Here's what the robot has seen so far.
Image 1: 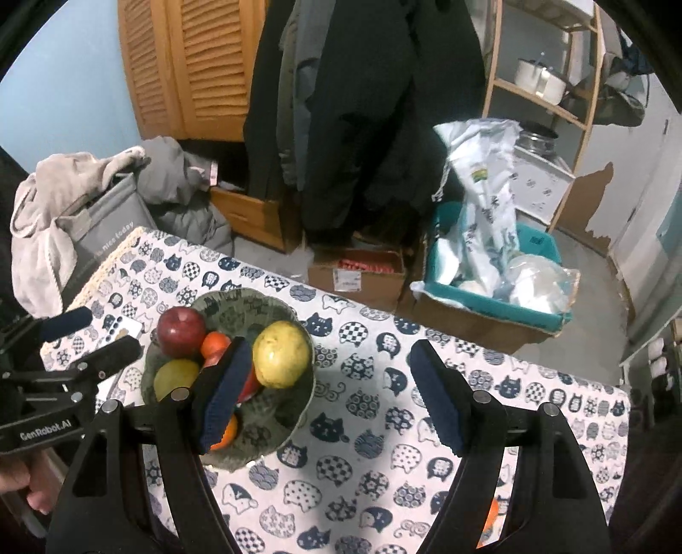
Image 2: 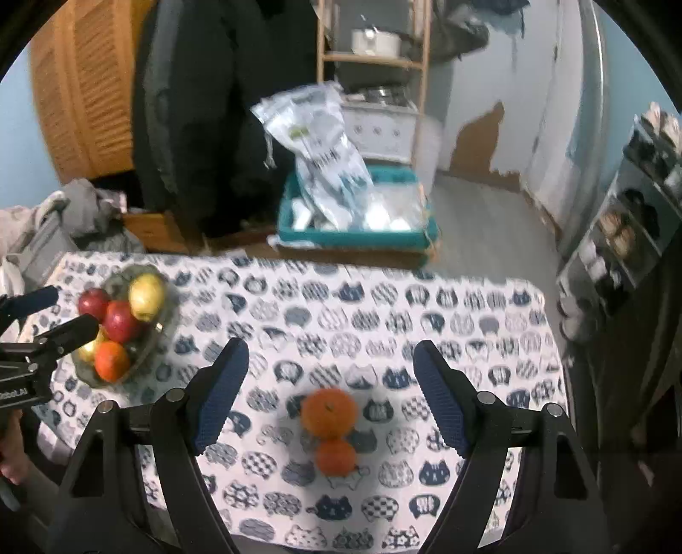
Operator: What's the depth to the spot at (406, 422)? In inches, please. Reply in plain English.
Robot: 11.4 inches.
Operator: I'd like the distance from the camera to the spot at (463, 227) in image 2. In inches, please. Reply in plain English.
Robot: That's 45.3 inches.
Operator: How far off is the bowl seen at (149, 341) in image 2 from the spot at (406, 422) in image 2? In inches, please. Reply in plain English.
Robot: Approximately 15.6 inches.
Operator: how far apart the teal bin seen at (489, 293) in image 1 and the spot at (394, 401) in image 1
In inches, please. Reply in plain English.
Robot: 12.5 inches or so.
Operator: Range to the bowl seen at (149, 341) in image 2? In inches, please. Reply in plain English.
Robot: Looks like 13.4 inches.
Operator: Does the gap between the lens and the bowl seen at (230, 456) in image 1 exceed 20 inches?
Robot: no
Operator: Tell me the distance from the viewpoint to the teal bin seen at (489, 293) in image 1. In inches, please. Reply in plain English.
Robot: That's 18.1 inches.
